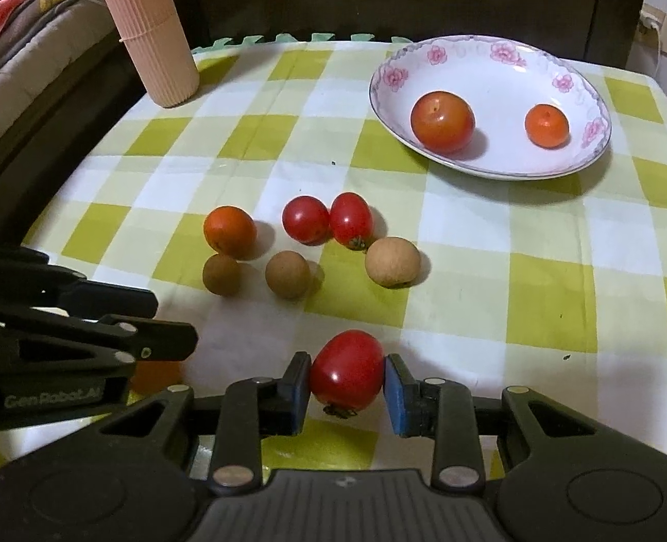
How far are pixel (283, 19) and pixel (575, 36) from each other? Answer in meters. 0.320 m
Roughly how far is pixel (440, 58) from pixel (20, 284) in the actual scene? Answer in meters. 0.339 m
Depth of pixel (283, 19) from the viewer? Answer in meters. 0.374 m
